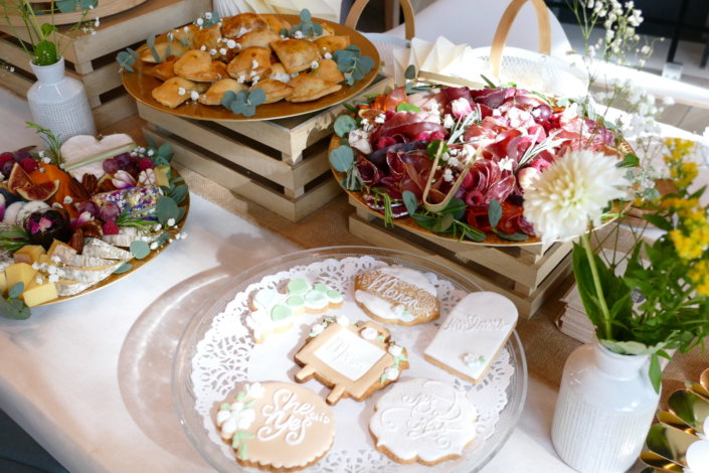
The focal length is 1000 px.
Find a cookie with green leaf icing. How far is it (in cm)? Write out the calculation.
Pixel: (288, 306)
Edges: (246, 321), (335, 290)
Apparent size = √((335 - 246)² + (321 - 290)²) = 94 px
Real size ≈ 9.0 cm
Distance = focal length · real size / apparent size = 1000 · 9.0 / 94 = 95.7 cm
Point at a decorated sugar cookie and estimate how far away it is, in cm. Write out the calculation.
Pixel: (350, 358)
Edges: (296, 353), (407, 362)
Apparent size = √((407 - 296)² + (362 - 353)²) = 111 px
Real size ≈ 10.1 cm
Distance = focal length · real size / apparent size = 1000 · 10.1 / 111 = 91.0 cm
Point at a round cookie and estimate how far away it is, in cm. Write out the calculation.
Pixel: (423, 422)
Edges: (369, 425), (477, 418)
Apparent size = √((477 - 369)² + (425 - 418)²) = 108 px
Real size ≈ 9.1 cm
Distance = focal length · real size / apparent size = 1000 · 9.1 / 108 = 84.3 cm
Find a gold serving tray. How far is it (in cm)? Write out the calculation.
Pixel: (424, 231)
Edges: (343, 189), (614, 219)
Apparent size = √((614 - 343)² + (219 - 189)²) = 273 px
Real size ≈ 26.3 cm
Distance = focal length · real size / apparent size = 1000 · 26.3 / 273 = 96.3 cm
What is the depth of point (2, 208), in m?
1.078
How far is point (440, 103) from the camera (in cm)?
109.0
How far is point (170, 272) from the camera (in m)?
1.074
